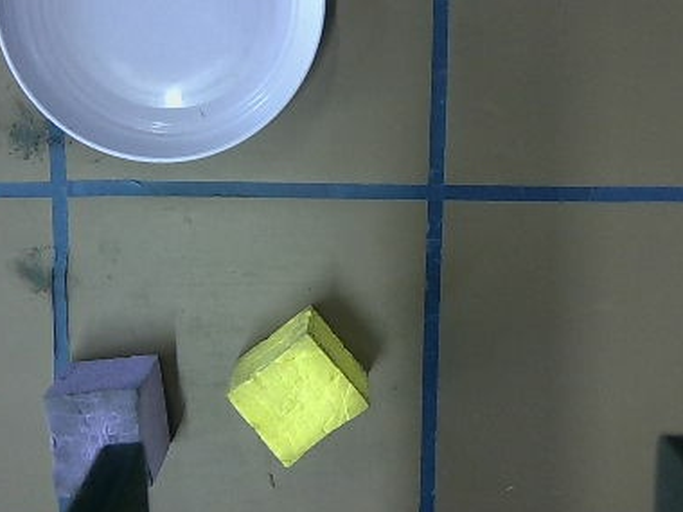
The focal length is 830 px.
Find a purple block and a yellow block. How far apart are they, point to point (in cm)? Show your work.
Purple block: at (108, 421), depth ≈ 48.9 cm
Yellow block: at (297, 383), depth ≈ 48.4 cm
Gap across the image ≈ 11.4 cm
Depth gap = 48.9 − 48.4 = 0.5 cm
Straight-line distance = √(gap across the image² + depth gap²) = √(11.4² + 0.5²) = 11.4 cm
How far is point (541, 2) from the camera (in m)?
0.52
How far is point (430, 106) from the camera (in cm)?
52.4
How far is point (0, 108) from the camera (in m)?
0.53
